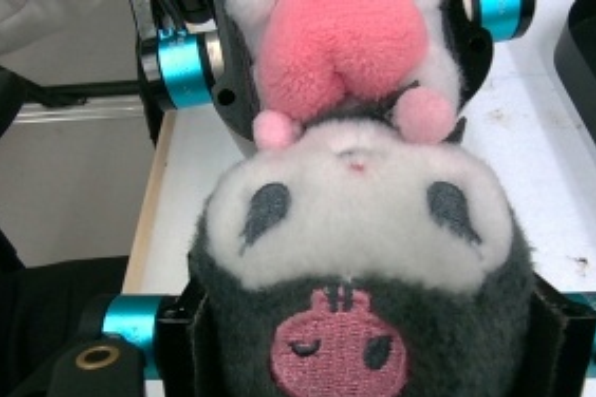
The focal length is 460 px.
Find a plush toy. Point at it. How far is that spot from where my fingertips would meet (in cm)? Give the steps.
Where the fingertips would meet: pixel (341, 279), depth ≈ 11.2 cm
Plush toy: pixel (345, 51), depth ≈ 6.6 cm
Ahead = object depth - fingertip depth = 6.6 - 11.2 = -4.6 cm
Right of the fingertips ≈ -0.3 cm
Down from the fingertips ≈ -3.5 cm
Total distance = √(ahead² + right² + down²) = √((-4.6)² + (-0.3)² + (-3.5)²) = 5.8 cm
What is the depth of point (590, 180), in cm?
29.2
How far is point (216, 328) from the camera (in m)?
0.064
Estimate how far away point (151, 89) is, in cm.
10.4
